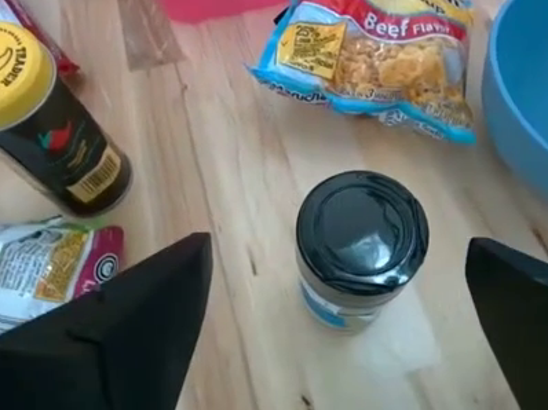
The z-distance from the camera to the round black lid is 0.151 m.
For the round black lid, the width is 0.044 m.
